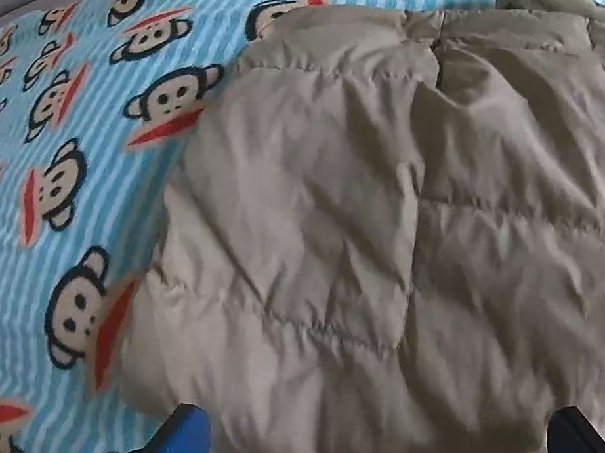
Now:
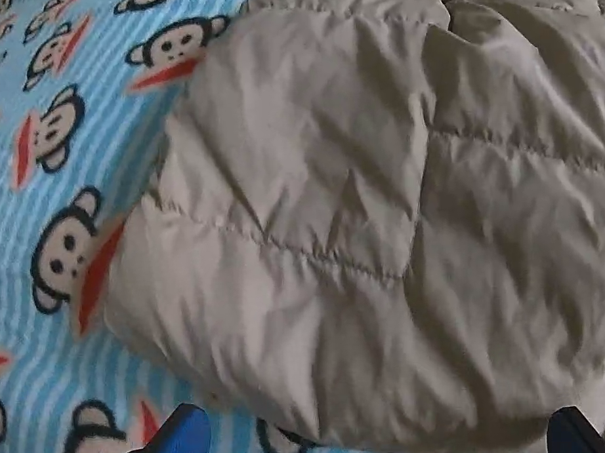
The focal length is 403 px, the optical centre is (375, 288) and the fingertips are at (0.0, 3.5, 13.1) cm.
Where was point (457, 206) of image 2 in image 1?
[447, 277]
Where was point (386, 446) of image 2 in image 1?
out of view
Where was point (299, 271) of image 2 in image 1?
[300, 344]
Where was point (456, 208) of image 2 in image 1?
[446, 279]
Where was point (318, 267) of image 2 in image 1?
[318, 340]
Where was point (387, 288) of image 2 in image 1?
[382, 359]
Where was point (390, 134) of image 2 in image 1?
[380, 205]
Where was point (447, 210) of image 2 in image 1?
[437, 281]
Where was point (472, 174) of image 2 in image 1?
[460, 246]
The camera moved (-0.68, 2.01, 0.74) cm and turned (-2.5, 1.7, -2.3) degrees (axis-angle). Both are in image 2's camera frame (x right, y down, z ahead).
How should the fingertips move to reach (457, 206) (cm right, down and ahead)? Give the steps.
In image 1: (447, 277)
Lens distortion: small
With the camera's turn undone = (447, 277) rotated by (2.5, -1.7, 2.3) degrees = (436, 262)
Shift in y = 262 − 206 = 56 px
Pixels from centre = 262 − 288 = -26 px
Depth = (focal length × move down − pixels from centre × move ahead) ÷ shift = (403 × 2.01 − (-26) × 0.74) ÷ 56 = (810.03 − (-19.24)) ÷ 56 = 829.27 ÷ 56 = 14.8 cm
Right of the camera = (x − centre x) × depth ÷ focal length = (457 − 375) × 14.8 ÷ 403 = 3.0 cm
Down from the camera = (y − centre y) × depth ÷ focal length = (206 − 288) × 14.8 ÷ 403 = -3.0 cm
Offset = (right, down, depth) − fingertips = (3.0, -3.0, 14.8) − (0.0, 3.5, 13.1) = (3.0, -6.5, 1.7) cm
Would the fingertips close on that exact spot? no
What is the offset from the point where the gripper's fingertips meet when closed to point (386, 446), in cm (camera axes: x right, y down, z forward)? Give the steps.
In image 1: out of view, so can't triangulate
Depth by eye ≈ 14.0 cm
Right of the camera ≈ 0.4 cm
Down from the camera ≈ 5.8 cm
Offset = (right, down, depth) − fingertips = (0.4, 5.8, 14.0) − (0.0, 3.5, 13.1) = (0.4, 2.3, 0.9) cm
Would the fingertips close on that exact spot? no
